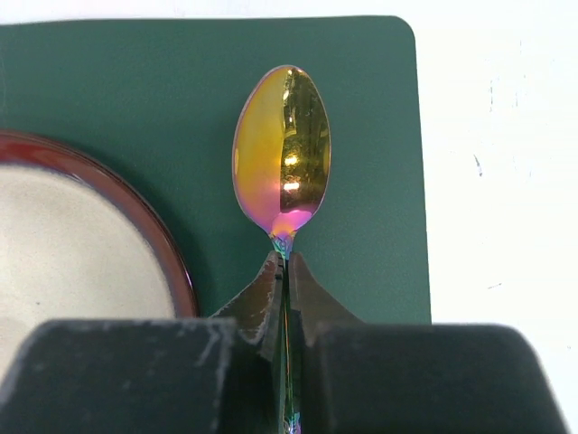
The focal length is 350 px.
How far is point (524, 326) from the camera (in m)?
0.198
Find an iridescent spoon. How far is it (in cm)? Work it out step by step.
Location: (282, 146)
Edges: (232, 165), (330, 165)
Span in the image = 330 - 232 = 98 px
Physical span ≈ 3.9 cm
Distance = focal length × physical span / span in the image = 350 × 3.9 / 98 = 13.9 cm
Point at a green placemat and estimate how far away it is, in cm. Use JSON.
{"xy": [145, 95], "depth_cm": 18.6}
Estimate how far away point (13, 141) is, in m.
0.161
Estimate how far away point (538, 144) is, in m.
0.200
